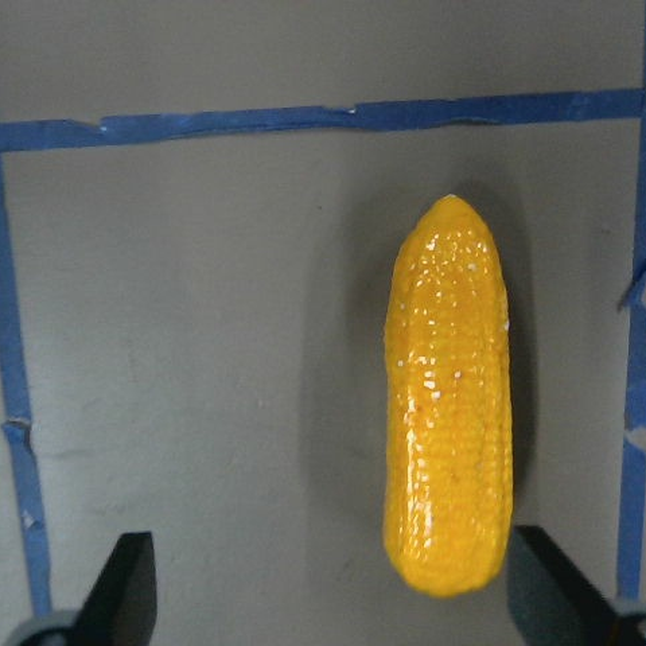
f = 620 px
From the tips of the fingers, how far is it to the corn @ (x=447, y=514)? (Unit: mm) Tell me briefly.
58 millimetres in a straight line.

